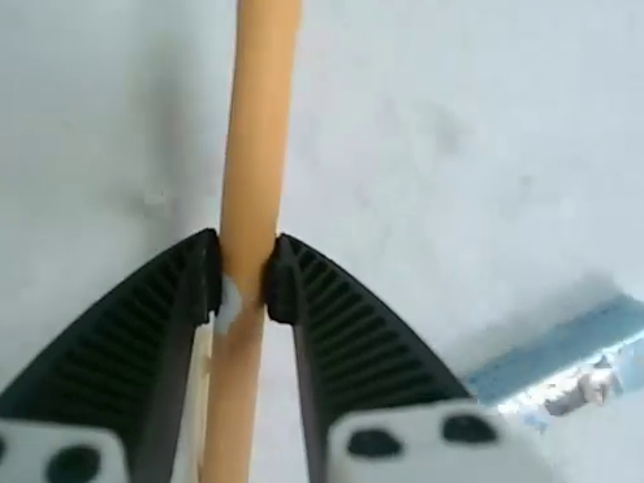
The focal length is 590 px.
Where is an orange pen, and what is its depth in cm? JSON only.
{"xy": [259, 85], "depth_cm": 11.9}
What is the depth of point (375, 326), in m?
0.104
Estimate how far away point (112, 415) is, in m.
0.086
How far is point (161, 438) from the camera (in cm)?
9.2
